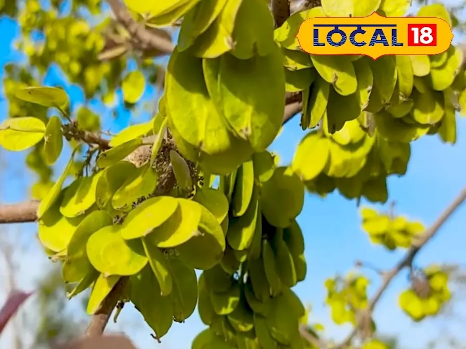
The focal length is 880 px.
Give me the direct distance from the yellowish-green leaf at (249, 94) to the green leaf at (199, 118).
about 0.5 inches
